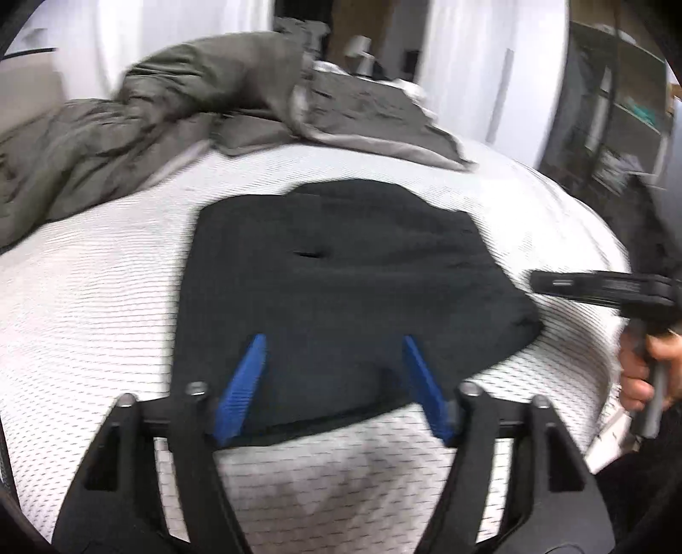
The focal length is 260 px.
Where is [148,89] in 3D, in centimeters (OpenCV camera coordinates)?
(-50.9, -51.4, 45.9)

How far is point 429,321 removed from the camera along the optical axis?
0.230m

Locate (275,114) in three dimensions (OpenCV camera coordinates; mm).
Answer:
(-149, -428, 605)

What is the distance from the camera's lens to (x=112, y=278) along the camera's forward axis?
0.842 ft

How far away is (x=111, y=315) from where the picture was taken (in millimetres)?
218

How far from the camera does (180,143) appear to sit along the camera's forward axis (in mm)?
514

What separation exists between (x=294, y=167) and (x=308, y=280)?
37.9 centimetres

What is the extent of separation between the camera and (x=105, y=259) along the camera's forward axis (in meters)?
0.282

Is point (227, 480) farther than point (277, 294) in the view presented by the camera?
No

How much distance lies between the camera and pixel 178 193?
43.2 cm

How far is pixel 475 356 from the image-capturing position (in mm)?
208

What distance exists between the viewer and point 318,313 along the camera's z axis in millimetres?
230

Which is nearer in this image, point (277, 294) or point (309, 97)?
point (277, 294)

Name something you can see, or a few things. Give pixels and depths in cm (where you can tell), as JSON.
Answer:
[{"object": "bed", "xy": [85, 298]}, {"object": "black pants", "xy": [341, 277], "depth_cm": 25.5}, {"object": "grey duvet", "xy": [179, 114], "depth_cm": 51.4}]

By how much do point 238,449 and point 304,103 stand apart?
775 mm

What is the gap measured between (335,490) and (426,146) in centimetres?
78.6

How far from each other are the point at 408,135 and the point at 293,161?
1.280ft

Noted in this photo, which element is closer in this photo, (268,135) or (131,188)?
(131,188)
